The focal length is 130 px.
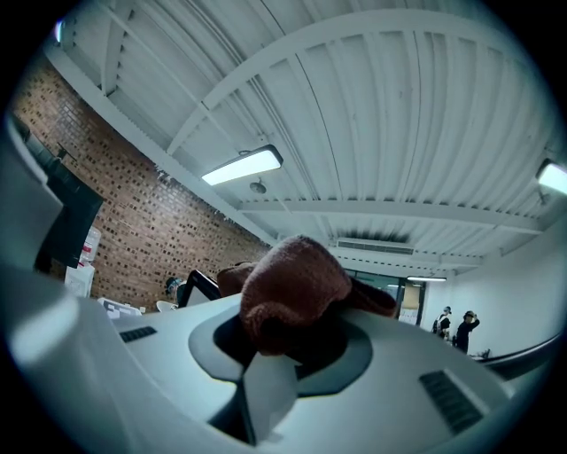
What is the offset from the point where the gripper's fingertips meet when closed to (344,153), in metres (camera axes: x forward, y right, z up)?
(0.984, 0.593, 0.713)

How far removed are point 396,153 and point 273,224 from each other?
9.511 ft

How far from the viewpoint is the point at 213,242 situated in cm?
235.9

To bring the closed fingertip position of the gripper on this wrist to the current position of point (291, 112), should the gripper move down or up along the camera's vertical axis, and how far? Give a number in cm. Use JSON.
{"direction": "up", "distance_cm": 96.5}

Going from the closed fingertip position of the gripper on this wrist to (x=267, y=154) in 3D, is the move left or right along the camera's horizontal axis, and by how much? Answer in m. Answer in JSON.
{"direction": "left", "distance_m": 0.091}

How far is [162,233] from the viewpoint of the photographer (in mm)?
1606

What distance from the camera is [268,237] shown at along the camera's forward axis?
3697mm

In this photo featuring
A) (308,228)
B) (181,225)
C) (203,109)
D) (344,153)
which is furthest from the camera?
(308,228)

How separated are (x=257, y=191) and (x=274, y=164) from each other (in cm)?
55.0

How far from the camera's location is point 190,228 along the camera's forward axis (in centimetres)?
197.9

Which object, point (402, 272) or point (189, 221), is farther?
point (402, 272)

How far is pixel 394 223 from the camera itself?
5.550 ft

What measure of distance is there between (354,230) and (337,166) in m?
1.574

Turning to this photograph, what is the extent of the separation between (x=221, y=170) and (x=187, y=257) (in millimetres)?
1632

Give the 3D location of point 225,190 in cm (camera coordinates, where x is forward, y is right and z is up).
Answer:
(247.3, -108.8, 68.1)

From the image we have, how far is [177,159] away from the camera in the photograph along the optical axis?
165.3cm

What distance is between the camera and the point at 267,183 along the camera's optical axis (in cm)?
192.2

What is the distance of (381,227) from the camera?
1.949m

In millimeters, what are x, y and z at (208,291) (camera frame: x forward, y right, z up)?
(152, -94, -86)

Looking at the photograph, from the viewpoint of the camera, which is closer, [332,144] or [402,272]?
[332,144]

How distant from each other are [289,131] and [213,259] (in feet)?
7.877

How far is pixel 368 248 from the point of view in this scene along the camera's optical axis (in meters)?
2.142

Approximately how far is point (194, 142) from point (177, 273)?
201.2 cm

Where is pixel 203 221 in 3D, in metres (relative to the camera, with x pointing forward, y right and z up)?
(2.154, -1.358, 0.065)

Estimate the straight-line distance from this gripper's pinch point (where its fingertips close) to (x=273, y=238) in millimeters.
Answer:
3759

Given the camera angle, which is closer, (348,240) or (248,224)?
(348,240)

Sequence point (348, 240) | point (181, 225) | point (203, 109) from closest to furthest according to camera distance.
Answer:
point (203, 109) < point (181, 225) < point (348, 240)
